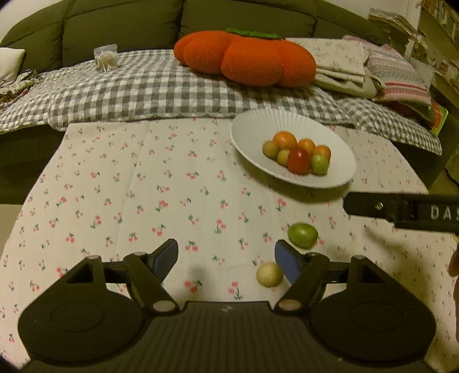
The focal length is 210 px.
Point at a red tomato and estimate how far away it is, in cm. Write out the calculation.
Location: (298, 161)
Opposite edges: (296, 173), (302, 148)
Size in pixels = sqrt((302 - 296)**2 + (173 - 148)**2) = 26 px
Physical size ~ 3.6 cm
Distance = focal length * physical size / size in pixels = 210 * 3.6 / 26 = 29.1 cm
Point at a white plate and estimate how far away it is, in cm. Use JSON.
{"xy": [252, 127], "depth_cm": 35.7}
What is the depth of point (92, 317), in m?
0.05
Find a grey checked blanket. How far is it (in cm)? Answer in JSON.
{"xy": [150, 86], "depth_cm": 38.6}
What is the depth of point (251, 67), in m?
0.37
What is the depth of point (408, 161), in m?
0.56
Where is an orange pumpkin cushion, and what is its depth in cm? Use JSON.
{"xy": [268, 60], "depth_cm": 36.9}
